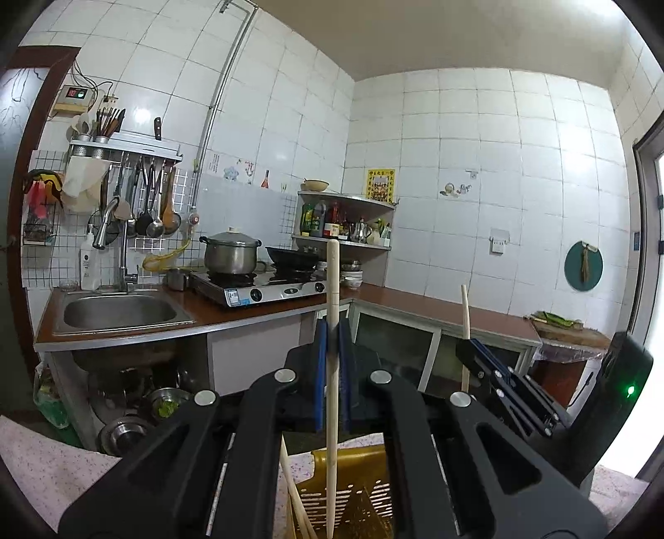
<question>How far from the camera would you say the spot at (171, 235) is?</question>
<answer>Approximately 1102 millimeters.</answer>
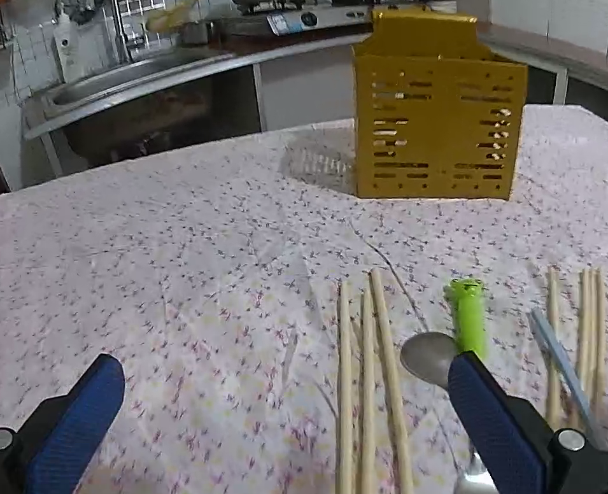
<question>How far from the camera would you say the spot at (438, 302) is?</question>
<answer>Approximately 251 millimeters.</answer>
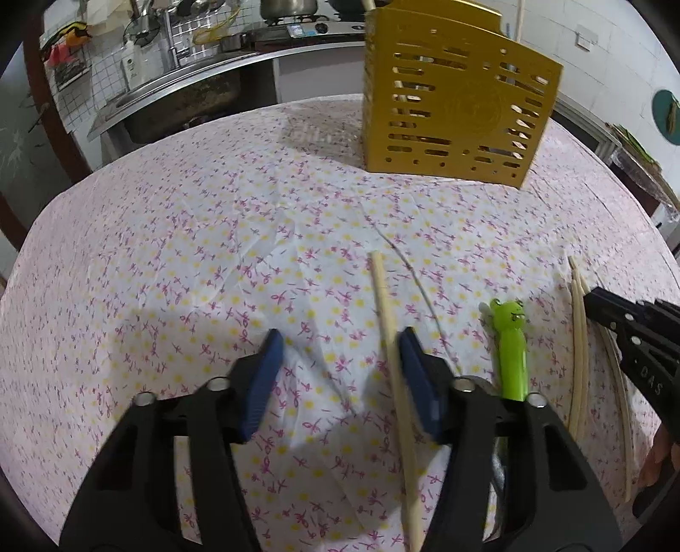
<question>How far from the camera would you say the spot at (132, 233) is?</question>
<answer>Approximately 160 millimeters.</answer>
